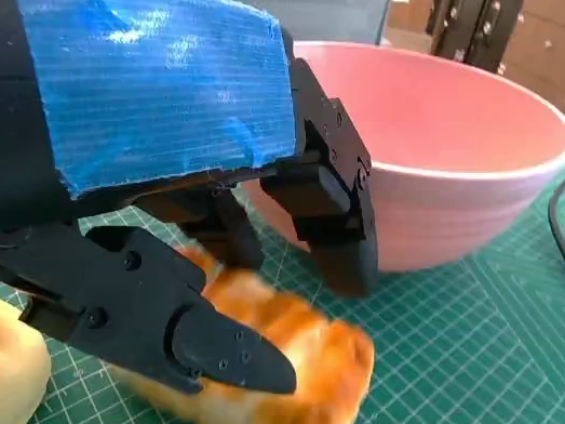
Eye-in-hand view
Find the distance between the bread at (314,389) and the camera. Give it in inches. Approximately 5.5 in.
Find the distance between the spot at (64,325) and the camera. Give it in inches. Approximately 2.9 in.
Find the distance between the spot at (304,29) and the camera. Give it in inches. Approximately 41.2 in.
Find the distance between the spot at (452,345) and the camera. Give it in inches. Approximately 8.3 in.
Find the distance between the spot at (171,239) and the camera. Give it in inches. Approximately 10.4 in.
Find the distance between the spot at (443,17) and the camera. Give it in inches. Approximately 119.2 in.
